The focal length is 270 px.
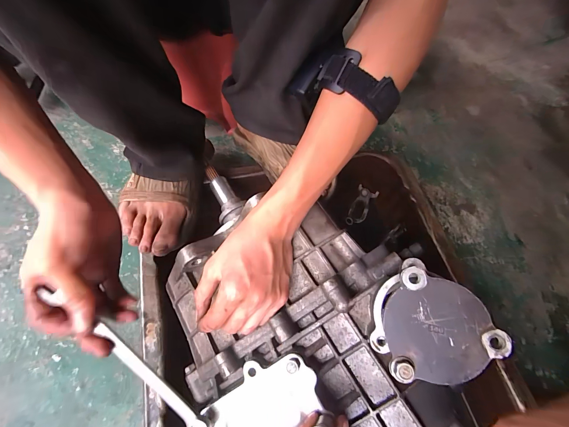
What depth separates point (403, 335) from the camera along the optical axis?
0.697 ft

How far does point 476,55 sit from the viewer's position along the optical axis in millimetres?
759

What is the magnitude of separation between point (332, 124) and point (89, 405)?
19.21 inches

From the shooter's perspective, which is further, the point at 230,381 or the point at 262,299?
the point at 230,381

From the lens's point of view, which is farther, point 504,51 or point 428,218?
point 504,51

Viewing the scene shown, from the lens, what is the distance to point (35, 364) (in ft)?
1.310

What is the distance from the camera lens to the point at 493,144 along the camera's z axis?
2.025ft

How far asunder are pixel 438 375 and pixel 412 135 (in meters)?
0.544

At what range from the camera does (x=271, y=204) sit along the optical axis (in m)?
0.264

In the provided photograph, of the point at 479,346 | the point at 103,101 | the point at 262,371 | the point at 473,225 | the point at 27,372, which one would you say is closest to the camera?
the point at 479,346

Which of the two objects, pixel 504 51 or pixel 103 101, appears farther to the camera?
pixel 504 51

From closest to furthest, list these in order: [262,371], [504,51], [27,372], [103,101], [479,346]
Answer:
[479,346]
[103,101]
[262,371]
[27,372]
[504,51]

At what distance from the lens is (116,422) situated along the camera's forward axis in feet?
1.234

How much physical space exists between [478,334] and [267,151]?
0.325 m

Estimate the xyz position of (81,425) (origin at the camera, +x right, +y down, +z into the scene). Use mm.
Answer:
(-275, 288, 373)

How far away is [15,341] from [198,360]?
316mm

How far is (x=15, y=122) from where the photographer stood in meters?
0.237

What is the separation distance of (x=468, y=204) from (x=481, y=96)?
12.86 inches

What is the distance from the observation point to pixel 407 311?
0.216 m

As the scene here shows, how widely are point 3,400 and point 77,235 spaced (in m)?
0.352

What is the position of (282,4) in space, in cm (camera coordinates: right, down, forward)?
(-0.2, -16.7, 21.9)

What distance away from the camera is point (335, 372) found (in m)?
0.271

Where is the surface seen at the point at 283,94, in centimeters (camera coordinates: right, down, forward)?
(-0.1, -12.7, 29.2)
